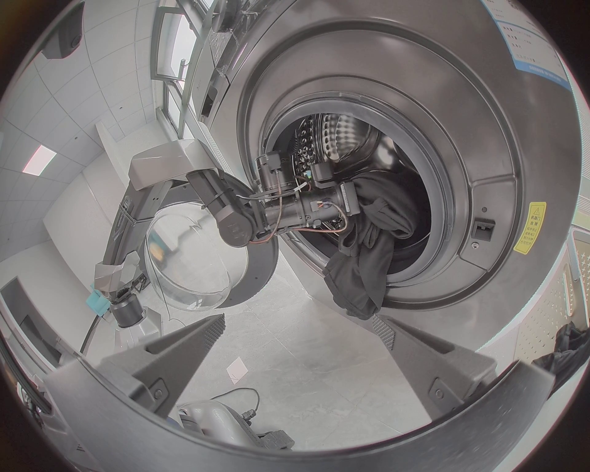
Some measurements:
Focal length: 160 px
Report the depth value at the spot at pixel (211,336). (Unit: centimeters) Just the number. 8
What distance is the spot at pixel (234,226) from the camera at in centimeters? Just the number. 22
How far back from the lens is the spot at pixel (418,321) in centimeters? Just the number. 24
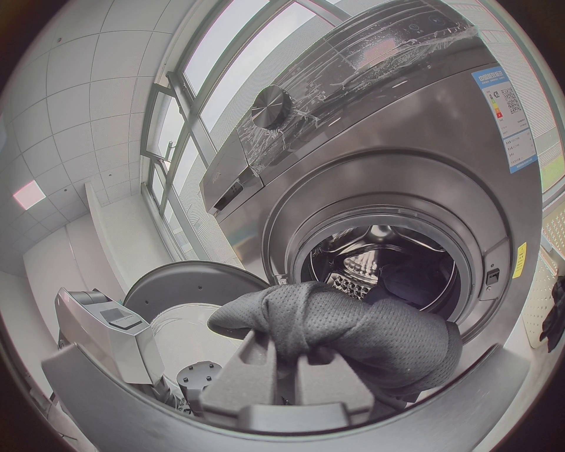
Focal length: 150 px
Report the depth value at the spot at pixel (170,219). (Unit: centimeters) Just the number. 287
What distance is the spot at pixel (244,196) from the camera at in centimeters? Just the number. 27
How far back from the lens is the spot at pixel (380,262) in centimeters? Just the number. 47
